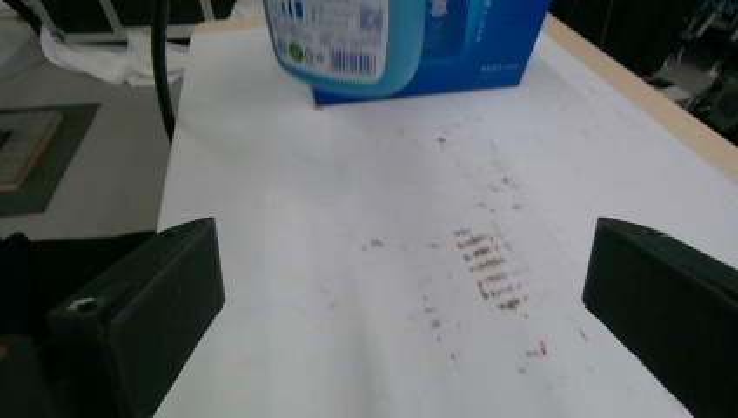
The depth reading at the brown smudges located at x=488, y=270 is 27.1 cm.
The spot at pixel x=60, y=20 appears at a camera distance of 173.8 cm.
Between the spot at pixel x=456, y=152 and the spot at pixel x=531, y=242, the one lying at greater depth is the spot at pixel x=456, y=152.
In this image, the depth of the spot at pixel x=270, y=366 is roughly 22.3 cm.
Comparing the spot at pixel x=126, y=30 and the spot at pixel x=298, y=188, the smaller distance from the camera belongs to the spot at pixel x=298, y=188.
